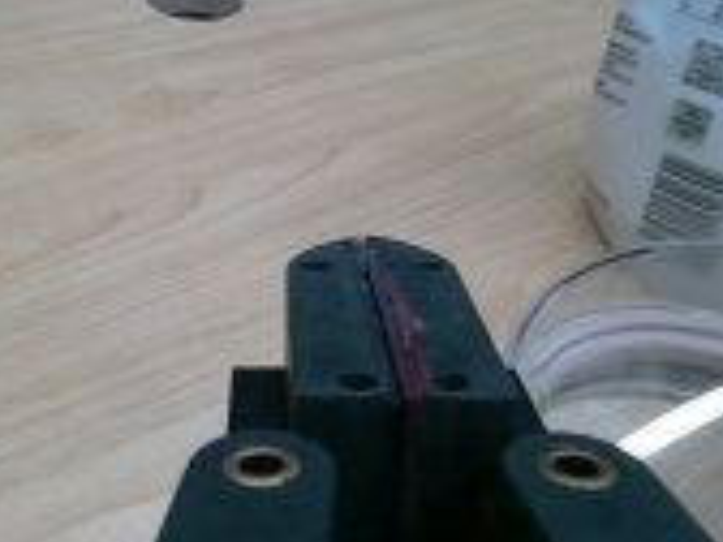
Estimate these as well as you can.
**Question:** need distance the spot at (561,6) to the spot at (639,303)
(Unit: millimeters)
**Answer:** 405

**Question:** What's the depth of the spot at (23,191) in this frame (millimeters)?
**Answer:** 322

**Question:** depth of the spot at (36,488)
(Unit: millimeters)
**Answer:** 227

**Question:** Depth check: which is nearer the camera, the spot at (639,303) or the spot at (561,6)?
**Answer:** spot at (639,303)

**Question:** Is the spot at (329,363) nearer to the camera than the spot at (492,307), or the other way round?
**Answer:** spot at (329,363)

